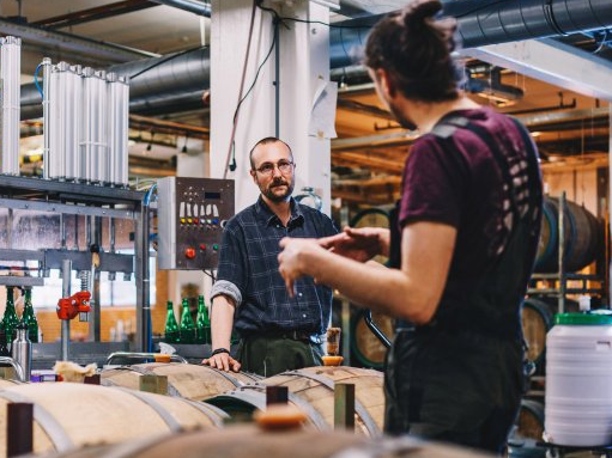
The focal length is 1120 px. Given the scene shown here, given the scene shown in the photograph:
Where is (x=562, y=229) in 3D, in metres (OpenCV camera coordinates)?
(2.52, 0.00, 11.05)

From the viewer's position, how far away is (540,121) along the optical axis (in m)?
13.1

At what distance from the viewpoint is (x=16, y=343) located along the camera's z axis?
480cm

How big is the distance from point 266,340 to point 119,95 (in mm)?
2118

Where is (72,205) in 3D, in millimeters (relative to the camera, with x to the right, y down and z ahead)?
(-1206, -124, 5759)

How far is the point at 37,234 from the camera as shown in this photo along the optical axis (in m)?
5.73

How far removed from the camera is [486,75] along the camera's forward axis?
11.8 m

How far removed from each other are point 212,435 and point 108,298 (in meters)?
17.7

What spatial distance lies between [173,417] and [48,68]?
3.47 m

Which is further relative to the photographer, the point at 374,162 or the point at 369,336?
the point at 374,162

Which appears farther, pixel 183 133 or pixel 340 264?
pixel 183 133

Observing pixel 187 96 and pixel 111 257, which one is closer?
pixel 111 257

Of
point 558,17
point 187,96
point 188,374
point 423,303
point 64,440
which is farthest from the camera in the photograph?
point 187,96

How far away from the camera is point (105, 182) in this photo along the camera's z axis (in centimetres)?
594

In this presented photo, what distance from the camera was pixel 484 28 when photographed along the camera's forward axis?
25.7 ft

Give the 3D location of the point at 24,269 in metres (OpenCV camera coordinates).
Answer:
(-1.41, 0.20, 5.57)

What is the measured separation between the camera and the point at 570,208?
38.8 feet

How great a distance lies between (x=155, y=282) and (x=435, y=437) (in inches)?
628

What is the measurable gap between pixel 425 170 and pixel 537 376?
351 inches

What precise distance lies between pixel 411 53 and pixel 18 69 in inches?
151

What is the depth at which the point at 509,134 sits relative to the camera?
2124 mm

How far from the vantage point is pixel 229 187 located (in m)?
6.50

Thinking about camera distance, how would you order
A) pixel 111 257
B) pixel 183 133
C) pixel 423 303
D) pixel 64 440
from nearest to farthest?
1. pixel 423 303
2. pixel 64 440
3. pixel 111 257
4. pixel 183 133
